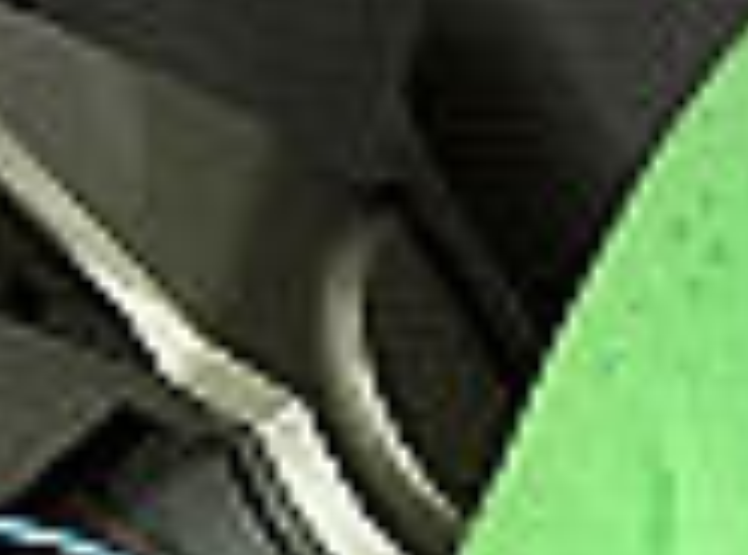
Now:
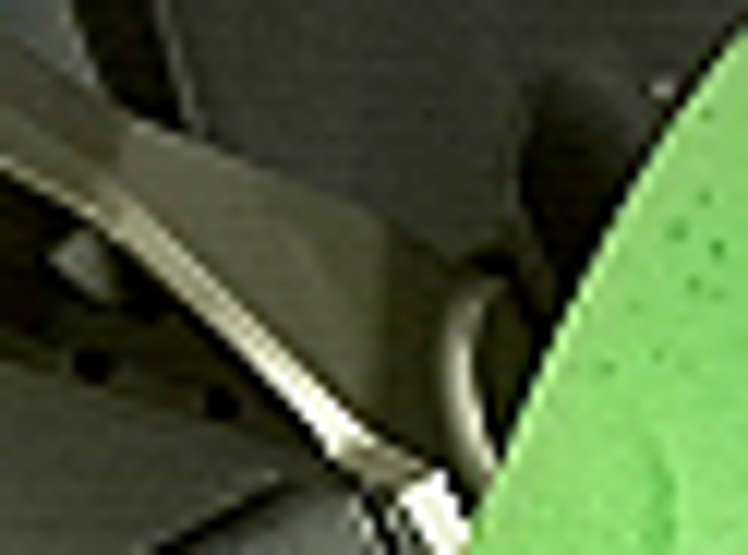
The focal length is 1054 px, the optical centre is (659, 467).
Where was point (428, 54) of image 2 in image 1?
out of view
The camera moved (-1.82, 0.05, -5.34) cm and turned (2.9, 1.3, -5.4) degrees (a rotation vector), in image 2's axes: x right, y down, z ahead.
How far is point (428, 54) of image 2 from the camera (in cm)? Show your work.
Match in image 1: out of view, so can't triangulate
Estimated depth ≈ 37.9 cm
